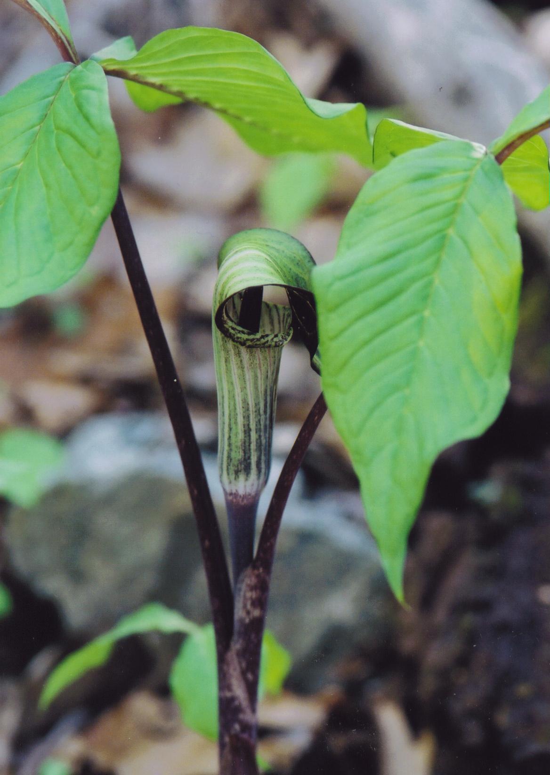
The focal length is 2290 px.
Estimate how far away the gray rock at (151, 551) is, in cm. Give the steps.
Endpoints: (58, 471), (379, 634)
Actual size: about 18.6 cm
Apparent size = sqrt((379 - 58)^2 + (634 - 471)^2) = 360 px
Depth = focal length * actual size / apparent size = 2290 * 18.6 / 360 = 118.3 cm
